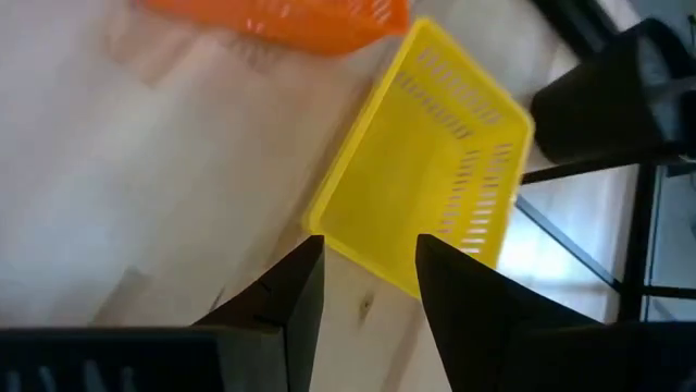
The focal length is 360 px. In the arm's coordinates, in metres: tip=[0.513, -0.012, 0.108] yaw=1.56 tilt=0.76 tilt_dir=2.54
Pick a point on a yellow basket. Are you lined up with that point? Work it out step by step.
Yellow basket: at (419, 163)
Going straight down, the gripper lands at: (273, 271)
Offset right in the image: about 0.105 m
Offset up in the image: about 0.080 m
Image right, in the arm's axes = (cos(yaw), sin(yaw)) = (cos(1.56), sin(1.56)) = (0.011, 1.000)
Image up, in the arm's axes = (-sin(yaw), cos(yaw)) = (-1.000, 0.011)
Move = offset right * image right + offset up * image up = 0.105 * (0.011, 1.000) + 0.080 * (-1.000, 0.011) = (-0.079, 0.106) m
New position = tip + move = (0.513, -0.012) + (-0.079, 0.106) = (0.434, 0.094) m
Length of the move = sqrt((-0.079)^2 + 0.106^2) = 0.132 m
Lined up (within 0.02 m)? 0.132 >= 0.02, so no
